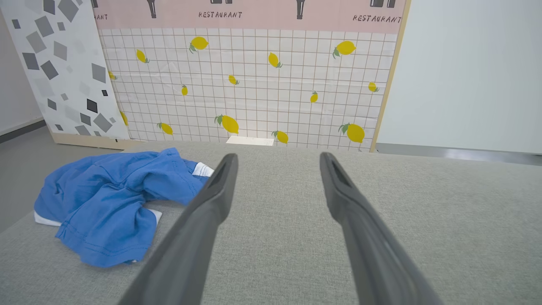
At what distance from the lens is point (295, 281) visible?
0.201m

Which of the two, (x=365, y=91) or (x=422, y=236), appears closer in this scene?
(x=422, y=236)

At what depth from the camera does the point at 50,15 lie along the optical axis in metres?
0.850

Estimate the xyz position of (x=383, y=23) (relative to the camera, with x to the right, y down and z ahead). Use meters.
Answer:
(0.416, -0.445, 0.740)

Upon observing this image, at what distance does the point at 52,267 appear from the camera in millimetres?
210

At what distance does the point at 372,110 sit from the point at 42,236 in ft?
3.299

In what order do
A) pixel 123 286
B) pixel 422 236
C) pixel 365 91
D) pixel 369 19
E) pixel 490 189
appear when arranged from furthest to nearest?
pixel 365 91 > pixel 369 19 > pixel 490 189 > pixel 422 236 > pixel 123 286

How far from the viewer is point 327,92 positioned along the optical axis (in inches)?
34.26

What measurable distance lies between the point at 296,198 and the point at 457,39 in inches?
44.72

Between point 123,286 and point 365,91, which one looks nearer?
point 123,286

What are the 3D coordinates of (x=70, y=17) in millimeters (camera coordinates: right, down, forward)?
(-874, -555, 846)

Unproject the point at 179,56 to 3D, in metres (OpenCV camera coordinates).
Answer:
(-0.387, -0.378, 0.875)

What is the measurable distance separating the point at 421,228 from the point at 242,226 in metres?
0.228

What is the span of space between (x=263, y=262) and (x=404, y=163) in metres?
0.357

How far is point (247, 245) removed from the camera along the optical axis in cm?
23.4

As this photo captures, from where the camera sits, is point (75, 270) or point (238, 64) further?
point (238, 64)

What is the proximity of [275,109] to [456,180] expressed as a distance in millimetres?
692

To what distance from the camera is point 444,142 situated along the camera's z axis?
3.601 feet

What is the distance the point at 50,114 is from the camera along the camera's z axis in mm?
1124

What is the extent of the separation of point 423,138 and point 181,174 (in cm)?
126.1

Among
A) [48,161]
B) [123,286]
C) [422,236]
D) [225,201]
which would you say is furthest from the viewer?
[48,161]

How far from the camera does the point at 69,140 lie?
1.208 m

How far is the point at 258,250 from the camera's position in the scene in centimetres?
22.9
